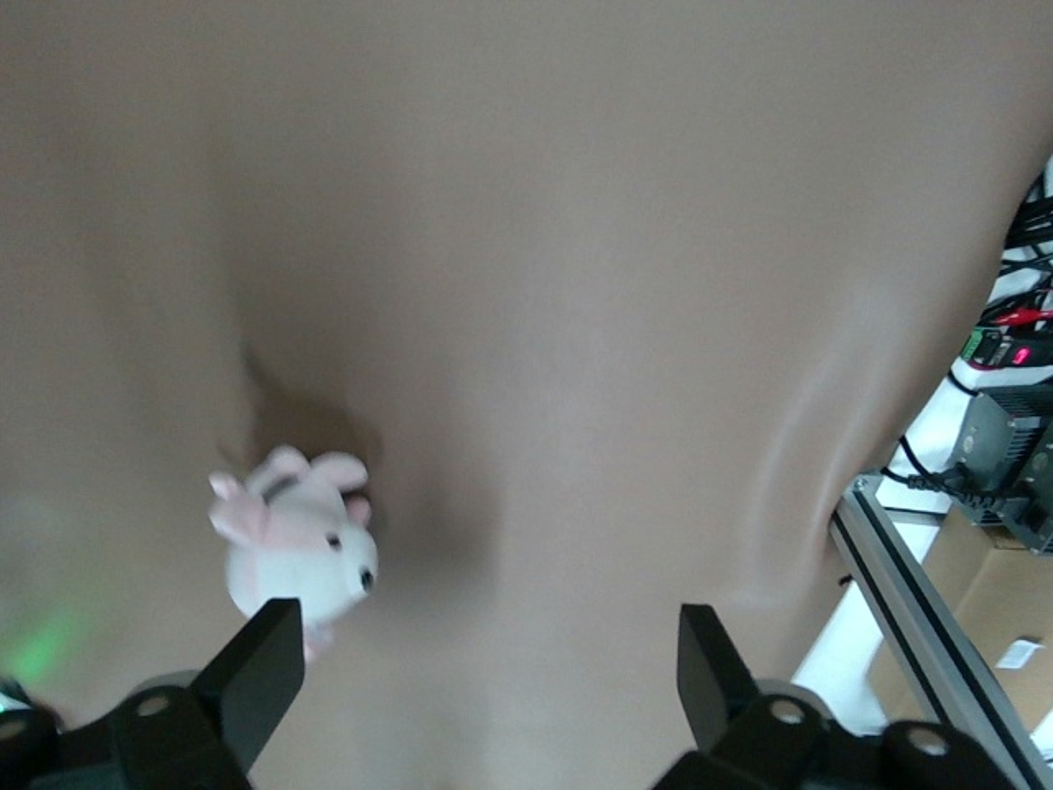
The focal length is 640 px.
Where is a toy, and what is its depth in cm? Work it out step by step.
Location: (301, 543)
Opposite edges: (227, 562), (374, 543)
Span in pixels = sqrt((374 - 227)**2 + (562 - 543)**2) = 148 px
True span ~ 11.1 cm
Distance from the camera = focal length * true span / span in pixels = 640 * 11.1 / 148 = 48.0 cm
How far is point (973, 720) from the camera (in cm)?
42.3
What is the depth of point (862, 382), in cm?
53.3
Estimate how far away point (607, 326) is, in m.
0.52
